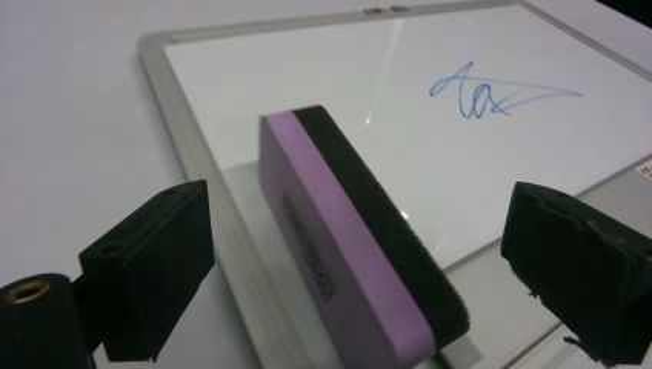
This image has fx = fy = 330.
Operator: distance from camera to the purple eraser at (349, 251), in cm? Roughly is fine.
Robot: 10 cm.
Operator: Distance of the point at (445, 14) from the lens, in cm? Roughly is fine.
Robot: 36 cm.
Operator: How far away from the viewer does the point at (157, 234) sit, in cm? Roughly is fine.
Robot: 7 cm.
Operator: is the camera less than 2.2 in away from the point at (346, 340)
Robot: No.
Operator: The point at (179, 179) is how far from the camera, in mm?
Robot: 181 mm.
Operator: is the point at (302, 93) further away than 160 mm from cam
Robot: Yes.
